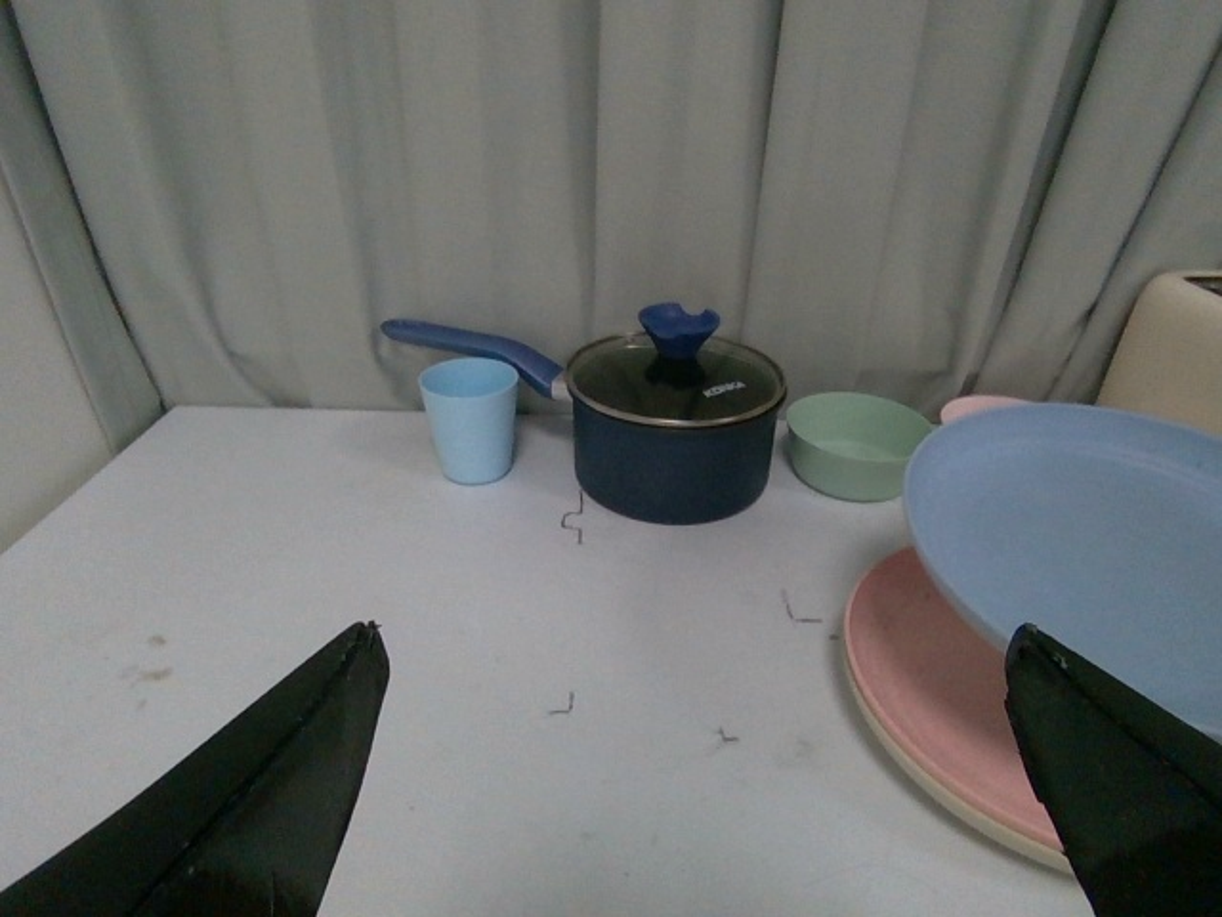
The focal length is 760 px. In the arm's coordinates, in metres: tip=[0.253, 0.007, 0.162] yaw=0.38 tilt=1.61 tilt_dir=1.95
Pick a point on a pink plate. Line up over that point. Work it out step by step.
Pink plate: at (927, 677)
Going straight down, the gripper lands: below the picture
Offset right in the picture ~ 0.178 m
Offset up in the picture ~ 0.241 m
Picture right, in the arm's axes = (cos(yaw), sin(yaw)) = (cos(0.38), sin(0.38)) = (0.929, 0.371)
Picture up, in the arm's axes = (-sin(yaw), cos(yaw)) = (-0.371, 0.929)
Move = offset right * picture right + offset up * picture up = 0.178 * (0.929, 0.371) + 0.241 * (-0.371, 0.929) = (0.076, 0.290) m
Goal = tip + move = (0.253, 0.007) + (0.076, 0.290) = (0.329, 0.297) m
Distance to move = sqrt(0.076**2 + 0.290**2) = 0.300 m
Lined up already (within 0.02 m)? 0.300 >= 0.02, so no
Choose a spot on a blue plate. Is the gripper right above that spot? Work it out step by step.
Blue plate: at (1062, 516)
Going straight down, the gripper lands: below the picture
Offset right in the picture ~ 0.240 m
Offset up in the picture ~ 0.266 m
Picture right, in the arm's axes = (cos(yaw), sin(yaw)) = (cos(0.38), sin(0.38)) = (0.929, 0.371)
Picture up, in the arm's axes = (-sin(yaw), cos(yaw)) = (-0.371, 0.929)
Move = offset right * picture right + offset up * picture up = 0.240 * (0.929, 0.371) + 0.266 * (-0.371, 0.929) = (0.124, 0.336) m
Goal = tip + move = (0.253, 0.007) + (0.124, 0.336) = (0.377, 0.343) m
Distance to move = sqrt(0.124**2 + 0.336**2) = 0.358 m
Lined up (within 0.02 m)? 0.358 >= 0.02, so no
